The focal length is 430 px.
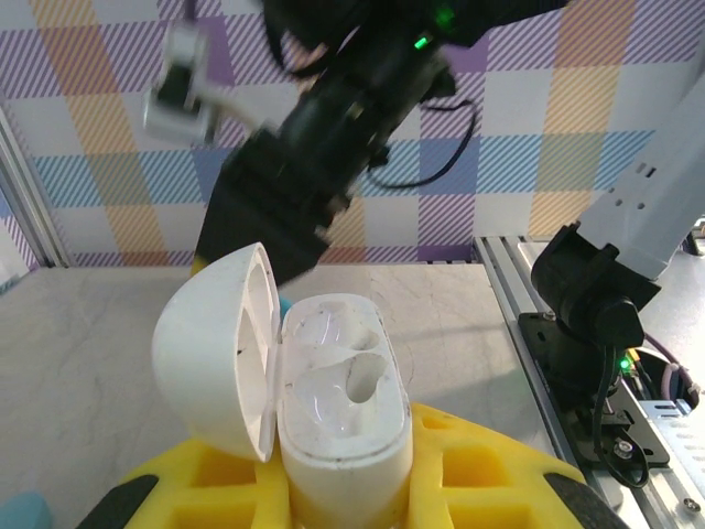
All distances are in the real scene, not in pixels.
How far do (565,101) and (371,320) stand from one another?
64.3cm

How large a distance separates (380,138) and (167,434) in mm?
331

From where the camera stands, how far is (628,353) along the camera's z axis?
17.54 inches

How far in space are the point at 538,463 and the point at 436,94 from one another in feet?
0.843

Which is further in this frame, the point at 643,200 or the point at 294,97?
the point at 294,97

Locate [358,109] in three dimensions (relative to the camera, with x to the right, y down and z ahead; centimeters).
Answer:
(0.7, -8.7, 24.1)

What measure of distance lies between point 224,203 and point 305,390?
142mm

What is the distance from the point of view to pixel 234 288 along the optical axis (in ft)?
0.221

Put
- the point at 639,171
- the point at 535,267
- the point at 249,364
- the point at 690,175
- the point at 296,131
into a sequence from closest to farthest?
the point at 249,364 → the point at 296,131 → the point at 690,175 → the point at 639,171 → the point at 535,267

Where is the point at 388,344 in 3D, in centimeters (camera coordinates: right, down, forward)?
(0.8, 1.4, 7.8)

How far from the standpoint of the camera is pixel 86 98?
0.638 m

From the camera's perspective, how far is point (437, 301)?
55.8 centimetres

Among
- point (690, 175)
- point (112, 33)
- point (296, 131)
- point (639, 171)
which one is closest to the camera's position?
point (296, 131)

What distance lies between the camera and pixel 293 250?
0.662 feet

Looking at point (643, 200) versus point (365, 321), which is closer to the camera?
point (365, 321)

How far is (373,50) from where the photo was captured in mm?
241

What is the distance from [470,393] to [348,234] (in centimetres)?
36.7

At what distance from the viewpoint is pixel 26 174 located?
27.06 inches

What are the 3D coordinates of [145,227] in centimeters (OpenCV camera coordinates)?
(-34.5, -6.6, 74.2)

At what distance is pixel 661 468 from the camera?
13.51 inches

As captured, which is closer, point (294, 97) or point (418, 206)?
point (294, 97)

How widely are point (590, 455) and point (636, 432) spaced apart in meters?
0.052

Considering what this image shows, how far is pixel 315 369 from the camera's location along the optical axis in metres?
0.071
